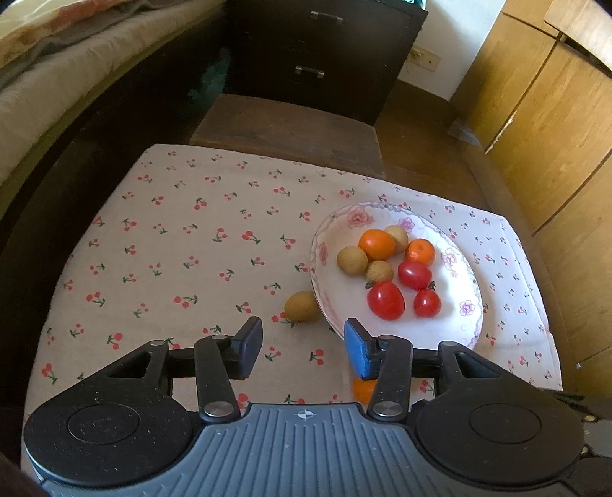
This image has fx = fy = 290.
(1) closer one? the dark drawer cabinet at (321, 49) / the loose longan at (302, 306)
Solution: the loose longan
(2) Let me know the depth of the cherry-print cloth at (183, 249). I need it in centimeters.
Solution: 24.2 centimeters
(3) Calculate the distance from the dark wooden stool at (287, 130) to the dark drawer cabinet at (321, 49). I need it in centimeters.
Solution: 54.0 centimeters
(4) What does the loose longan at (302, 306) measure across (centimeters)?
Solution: 2.7 centimeters
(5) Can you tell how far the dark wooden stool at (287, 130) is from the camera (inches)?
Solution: 15.2 inches
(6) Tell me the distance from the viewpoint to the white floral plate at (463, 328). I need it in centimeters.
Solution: 24.0 centimeters
